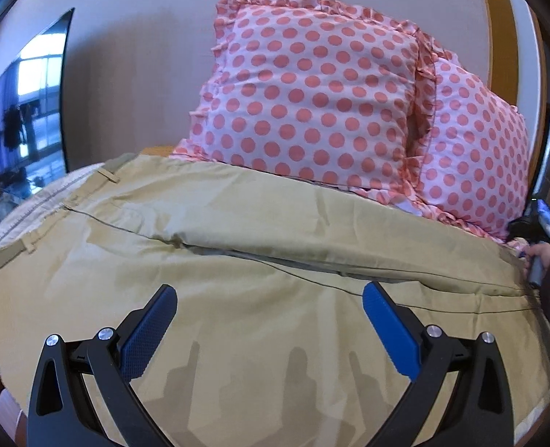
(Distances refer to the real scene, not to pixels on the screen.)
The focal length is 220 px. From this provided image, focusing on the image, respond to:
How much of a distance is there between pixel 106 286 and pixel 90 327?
43 mm

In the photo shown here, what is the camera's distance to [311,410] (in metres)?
0.103

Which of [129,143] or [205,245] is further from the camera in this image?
[129,143]

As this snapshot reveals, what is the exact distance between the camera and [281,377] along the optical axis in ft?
0.400

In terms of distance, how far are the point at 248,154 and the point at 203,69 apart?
0.298m

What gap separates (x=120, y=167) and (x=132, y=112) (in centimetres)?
35.5

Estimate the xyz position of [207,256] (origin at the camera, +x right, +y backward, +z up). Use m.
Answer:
(-0.062, -0.201, -0.031)

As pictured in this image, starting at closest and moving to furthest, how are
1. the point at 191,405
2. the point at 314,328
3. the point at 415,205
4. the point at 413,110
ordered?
the point at 191,405 → the point at 314,328 → the point at 415,205 → the point at 413,110

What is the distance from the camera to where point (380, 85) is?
34.9 cm

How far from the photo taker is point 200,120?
0.440 meters

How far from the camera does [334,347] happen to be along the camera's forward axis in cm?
14.5

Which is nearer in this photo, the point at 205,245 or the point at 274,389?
the point at 274,389

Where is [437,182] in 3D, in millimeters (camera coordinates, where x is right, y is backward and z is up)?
(348, -383, 87)

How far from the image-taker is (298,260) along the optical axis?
0.210 m

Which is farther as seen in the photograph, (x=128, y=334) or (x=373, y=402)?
(x=373, y=402)

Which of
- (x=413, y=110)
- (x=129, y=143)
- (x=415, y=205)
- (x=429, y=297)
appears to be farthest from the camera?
(x=129, y=143)

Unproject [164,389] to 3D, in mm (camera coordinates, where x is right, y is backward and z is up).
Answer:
(-68, -98, -104)

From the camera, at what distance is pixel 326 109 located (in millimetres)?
367

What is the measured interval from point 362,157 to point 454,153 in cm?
22.8

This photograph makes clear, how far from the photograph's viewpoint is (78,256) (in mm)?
164

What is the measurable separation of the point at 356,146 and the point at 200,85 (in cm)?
41.5

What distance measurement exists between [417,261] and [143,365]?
0.294 metres

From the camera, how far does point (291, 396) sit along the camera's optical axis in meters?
0.111
